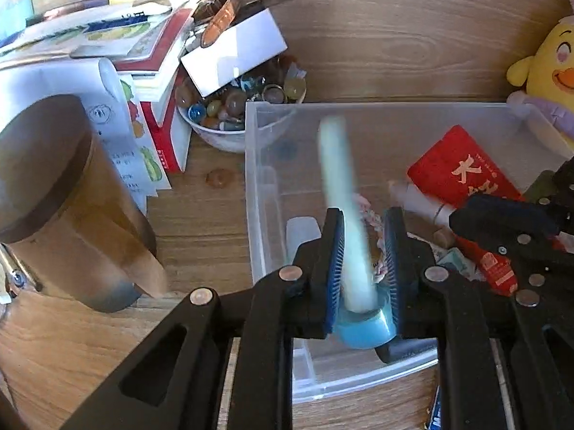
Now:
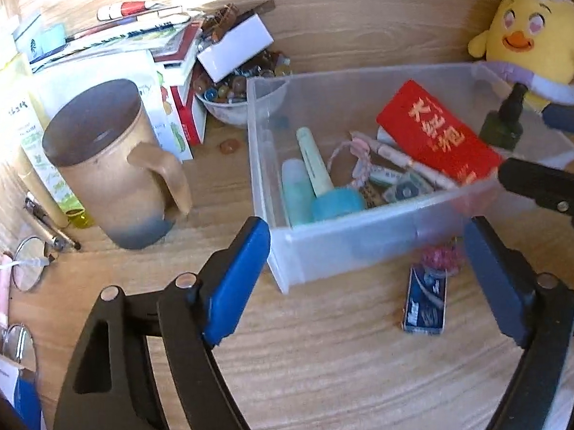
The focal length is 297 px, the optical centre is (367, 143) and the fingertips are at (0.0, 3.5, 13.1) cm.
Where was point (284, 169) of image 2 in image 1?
[290, 228]
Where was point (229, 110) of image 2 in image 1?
[220, 137]
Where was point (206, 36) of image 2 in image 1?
[198, 30]
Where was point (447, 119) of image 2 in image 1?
[499, 185]
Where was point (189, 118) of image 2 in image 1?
[167, 142]
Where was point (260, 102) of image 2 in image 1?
[262, 132]
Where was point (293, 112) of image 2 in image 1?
[304, 140]
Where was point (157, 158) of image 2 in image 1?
[112, 235]
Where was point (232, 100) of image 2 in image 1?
[224, 125]
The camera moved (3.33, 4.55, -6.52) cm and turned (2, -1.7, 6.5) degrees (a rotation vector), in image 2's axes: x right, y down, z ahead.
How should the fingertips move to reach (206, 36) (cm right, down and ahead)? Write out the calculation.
In image 1: (198, 30)
Lens distortion: too large to triangulate
Depth by eye ≈ 25.7 cm
Right of the camera ≈ -16.4 cm
Down from the camera ≈ -10.9 cm
From the fingertips = (right, down, depth) − fingertips = (-16.4, -10.9, 25.7) − (0.0, 3.5, 13.1) = (-16.4, -14.4, 12.6) cm
Between the fingers? no
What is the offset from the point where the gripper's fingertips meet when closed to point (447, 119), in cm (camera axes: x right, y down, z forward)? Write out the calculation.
In image 1: (499, 185)
Lens distortion: too large to triangulate
Depth by eye ≈ 25.2 cm
Right of the camera = (x − centre x) × depth ÷ focal length = (447 − 367) × 25.2 ÷ 297 = 6.8 cm
Down from the camera = (y − centre y) × depth ÷ focal length = (119 − 143) × 25.2 ÷ 297 = -2.0 cm
From the fingertips = (right, down, depth) − fingertips = (6.8, -2.0, 25.2) − (0.0, 3.5, 13.1) = (6.8, -5.5, 12.1) cm
Between the fingers? no
